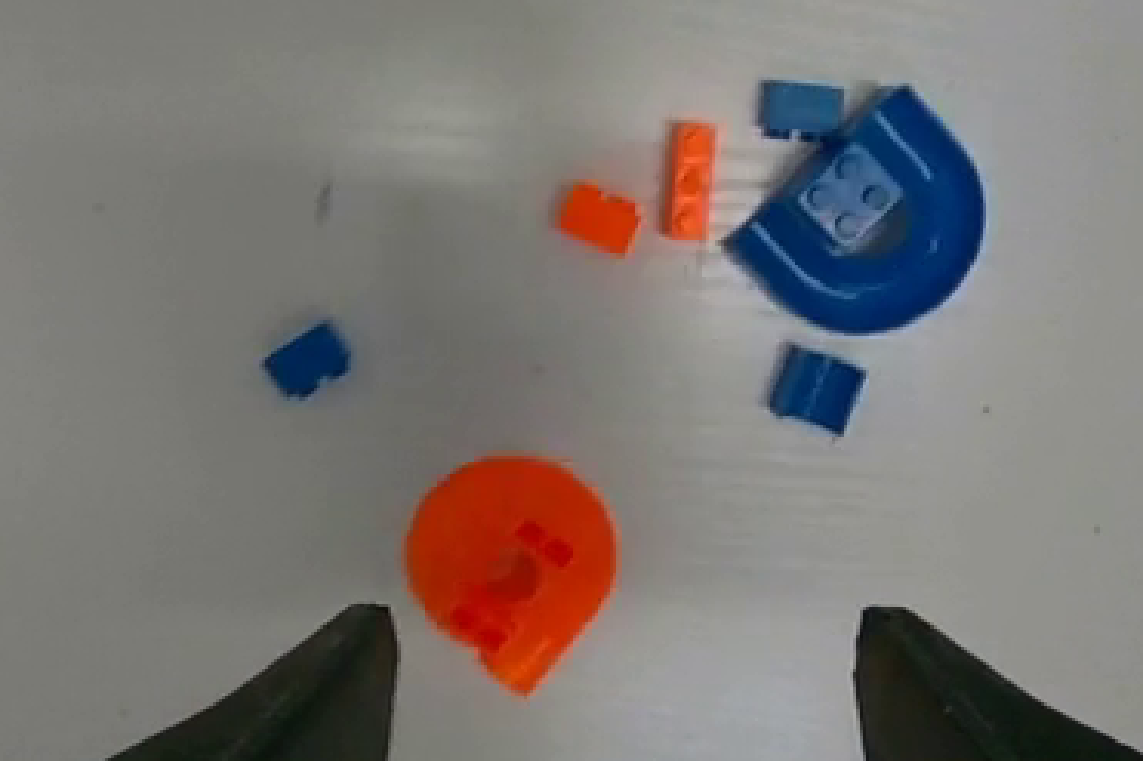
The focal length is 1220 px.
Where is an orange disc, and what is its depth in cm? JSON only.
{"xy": [509, 553], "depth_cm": 27.0}
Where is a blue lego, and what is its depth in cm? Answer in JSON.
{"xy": [873, 235], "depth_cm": 25.2}
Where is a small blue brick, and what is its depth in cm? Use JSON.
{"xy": [817, 389], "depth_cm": 26.7}
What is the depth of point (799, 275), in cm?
25.5
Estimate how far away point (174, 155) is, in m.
0.25
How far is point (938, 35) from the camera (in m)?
0.25
